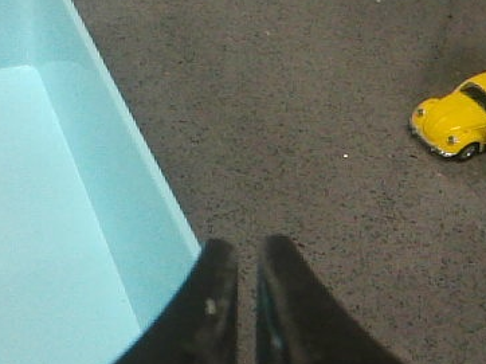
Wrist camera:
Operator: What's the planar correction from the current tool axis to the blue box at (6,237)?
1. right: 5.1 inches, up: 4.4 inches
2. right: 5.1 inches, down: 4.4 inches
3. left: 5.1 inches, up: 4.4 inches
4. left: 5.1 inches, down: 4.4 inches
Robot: 4. left: 5.1 inches, down: 4.4 inches
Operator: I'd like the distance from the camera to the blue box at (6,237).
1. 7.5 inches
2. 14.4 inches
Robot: 2. 14.4 inches
